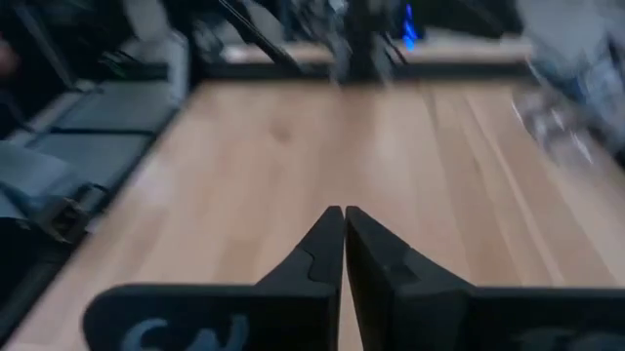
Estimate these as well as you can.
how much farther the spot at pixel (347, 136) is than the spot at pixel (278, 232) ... 0.138 meters
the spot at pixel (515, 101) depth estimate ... 0.570 meters
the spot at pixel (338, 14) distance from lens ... 0.593 meters
